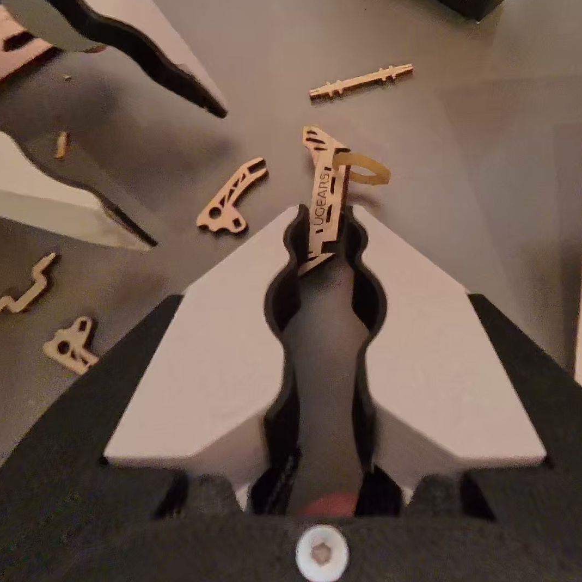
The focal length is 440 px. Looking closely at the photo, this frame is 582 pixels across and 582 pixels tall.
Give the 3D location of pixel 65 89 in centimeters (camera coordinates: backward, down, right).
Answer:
(-19.0, -8.8, -9.5)

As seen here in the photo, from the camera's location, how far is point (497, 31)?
0.522ft

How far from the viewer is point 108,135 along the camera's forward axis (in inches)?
7.18

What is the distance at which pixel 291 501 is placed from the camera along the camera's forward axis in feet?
0.482

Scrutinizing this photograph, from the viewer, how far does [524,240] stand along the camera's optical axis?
0.145m

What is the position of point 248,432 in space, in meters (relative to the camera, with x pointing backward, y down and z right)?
(-0.071, 0.021, -0.006)

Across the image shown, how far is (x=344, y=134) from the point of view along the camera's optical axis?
16.4cm

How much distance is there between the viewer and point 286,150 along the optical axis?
0.167m

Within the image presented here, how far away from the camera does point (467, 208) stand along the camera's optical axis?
15.1cm

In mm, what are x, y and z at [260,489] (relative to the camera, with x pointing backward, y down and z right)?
(-149, 62, -8)

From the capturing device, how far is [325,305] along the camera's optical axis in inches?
6.10

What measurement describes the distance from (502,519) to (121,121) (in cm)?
18.7

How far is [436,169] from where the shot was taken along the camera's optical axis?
155 mm

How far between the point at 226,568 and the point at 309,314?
107mm
